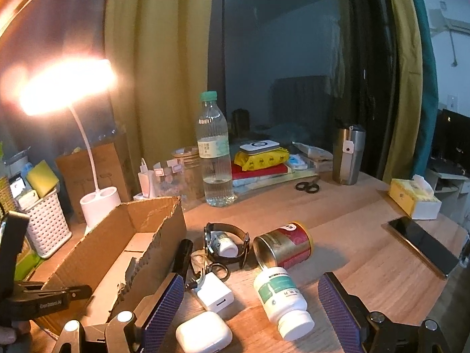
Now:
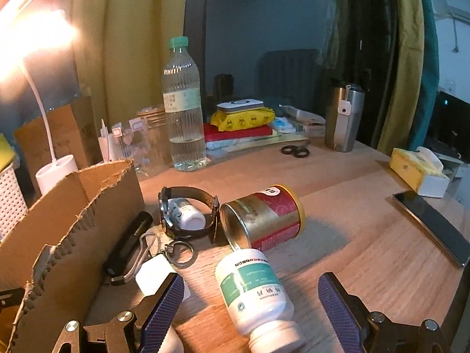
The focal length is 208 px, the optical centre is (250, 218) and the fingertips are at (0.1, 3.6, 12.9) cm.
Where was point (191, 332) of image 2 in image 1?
[235, 325]
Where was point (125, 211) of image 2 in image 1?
[175, 239]
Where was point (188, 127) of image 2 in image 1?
[219, 170]
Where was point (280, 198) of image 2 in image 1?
[296, 232]
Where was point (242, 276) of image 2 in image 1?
[273, 283]
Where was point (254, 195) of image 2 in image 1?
[278, 230]
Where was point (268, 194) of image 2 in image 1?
[288, 230]
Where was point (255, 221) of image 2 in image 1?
[280, 249]
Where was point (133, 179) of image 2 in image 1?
[180, 214]
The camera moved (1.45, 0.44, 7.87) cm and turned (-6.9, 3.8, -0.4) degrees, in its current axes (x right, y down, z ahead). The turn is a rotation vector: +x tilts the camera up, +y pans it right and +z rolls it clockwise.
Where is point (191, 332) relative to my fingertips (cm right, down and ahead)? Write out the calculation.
Same point in image 1: (235, 325)
Lens distortion: significant, but it mostly cancels in the depth
Without the rotation = (235, 325) rotated by (6.9, -3.8, 0.4) degrees = (222, 295)
Disparity in y = 295 - 332 = -37 px
Pixels from centre = 295 - 218 = 77 px
Depth = (focal length · move down - pixels from centre · move ahead) / disparity = (208 · 0.44 - 77 · 7.87) / (-37) = (91.52 - 605.99) / (-37) = -514.47 / (-37) = 13.9 cm
Right of the camera ≈ -4.6 cm
Down from the camera ≈ 8.9 cm
Offset = (right, down, depth) - fingertips = (-4.6, 8.9, 13.9) - (0.1, 3.6, 12.9) = (-4.7, 5.3, 1.0) cm
Between the fingers? no
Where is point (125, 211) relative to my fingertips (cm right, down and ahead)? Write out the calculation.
Same point in image 1: (175, 239)
Lens distortion: too large to triangulate
Estimated depth ≈ 21.0 cm
Right of the camera ≈ -14.6 cm
Down from the camera ≈ -0.7 cm
Offset = (right, down, depth) - fingertips = (-14.6, -0.7, 21.0) - (0.1, 3.6, 12.9) = (-14.7, -4.3, 8.1) cm
Between the fingers? no
